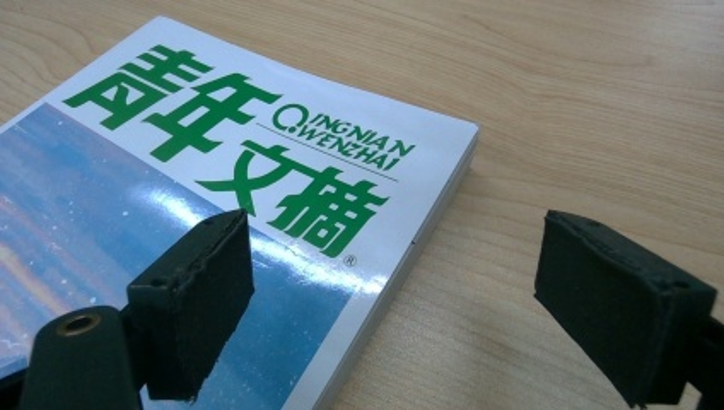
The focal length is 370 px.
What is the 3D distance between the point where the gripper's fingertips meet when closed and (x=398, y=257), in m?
0.01

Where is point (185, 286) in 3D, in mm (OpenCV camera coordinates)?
(-29, 14, 62)

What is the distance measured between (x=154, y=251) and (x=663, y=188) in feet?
0.64

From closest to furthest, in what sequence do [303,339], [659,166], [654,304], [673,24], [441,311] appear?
1. [654,304]
2. [303,339]
3. [441,311]
4. [659,166]
5. [673,24]

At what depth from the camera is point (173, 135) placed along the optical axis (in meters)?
0.15

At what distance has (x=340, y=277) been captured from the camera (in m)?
0.12

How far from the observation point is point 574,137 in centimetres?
16.4

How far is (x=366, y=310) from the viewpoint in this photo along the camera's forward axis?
11.1cm

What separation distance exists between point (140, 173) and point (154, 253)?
0.04 m

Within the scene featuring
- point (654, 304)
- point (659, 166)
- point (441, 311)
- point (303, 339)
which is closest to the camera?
point (654, 304)

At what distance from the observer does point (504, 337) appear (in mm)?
125

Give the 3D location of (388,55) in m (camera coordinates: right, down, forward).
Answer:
(0.015, -0.080, 0.198)

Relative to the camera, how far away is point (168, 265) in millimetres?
66

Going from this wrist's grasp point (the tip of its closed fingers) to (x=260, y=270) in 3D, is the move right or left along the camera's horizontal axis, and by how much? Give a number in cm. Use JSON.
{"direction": "left", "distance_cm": 4.2}

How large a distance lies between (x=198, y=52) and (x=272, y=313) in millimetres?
139

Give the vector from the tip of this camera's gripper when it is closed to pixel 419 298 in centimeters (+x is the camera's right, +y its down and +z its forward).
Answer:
(1.2, 2.7, 2.0)

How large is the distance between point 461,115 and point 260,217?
0.342 ft

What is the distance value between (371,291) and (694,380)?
7.4 centimetres

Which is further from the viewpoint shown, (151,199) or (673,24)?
(673,24)

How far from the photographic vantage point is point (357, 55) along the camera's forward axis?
19.9 centimetres

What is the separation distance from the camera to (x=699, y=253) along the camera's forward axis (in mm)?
135

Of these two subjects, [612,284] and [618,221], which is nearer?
[612,284]

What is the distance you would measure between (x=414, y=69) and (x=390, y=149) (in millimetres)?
72

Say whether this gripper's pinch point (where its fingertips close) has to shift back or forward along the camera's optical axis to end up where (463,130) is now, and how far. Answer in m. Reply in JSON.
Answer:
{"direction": "forward", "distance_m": 0.030}

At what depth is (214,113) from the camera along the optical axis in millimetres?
160

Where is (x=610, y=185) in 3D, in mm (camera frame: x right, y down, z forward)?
(102, -8, 151)

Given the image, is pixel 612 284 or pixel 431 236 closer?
pixel 612 284
